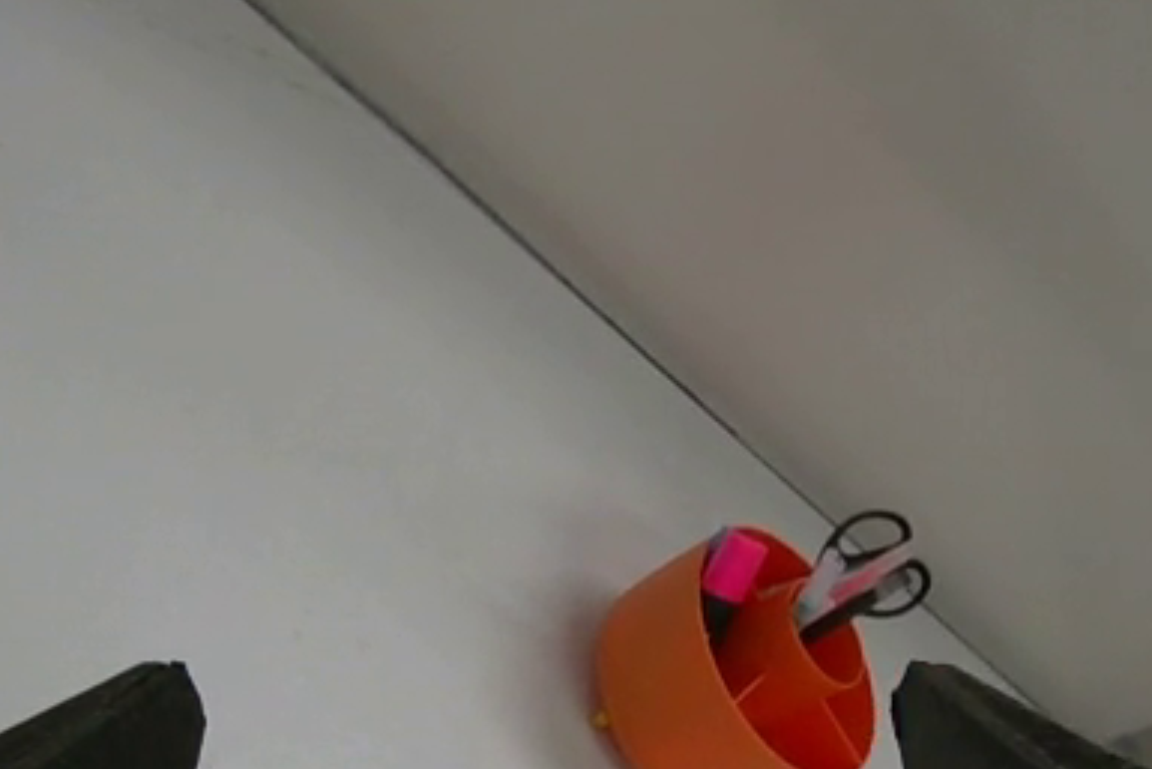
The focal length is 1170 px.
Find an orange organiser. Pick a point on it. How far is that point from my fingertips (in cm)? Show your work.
Where the fingertips would meet: at (546, 686), depth ≈ 14.9 cm
Orange organiser: at (734, 737), depth ≈ 57.5 cm
Ahead = object depth - fingertip depth = 57.5 - 14.9 = 42.6 cm
Right of the fingertips ≈ 7.6 cm
Down from the fingertips ≈ 7.1 cm
Distance = √(ahead² + right² + down²) = √(42.6² + 7.6² + 7.1²) = 43.9 cm
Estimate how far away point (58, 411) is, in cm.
48.6
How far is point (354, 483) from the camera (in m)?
0.586
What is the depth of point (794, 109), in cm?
71.7
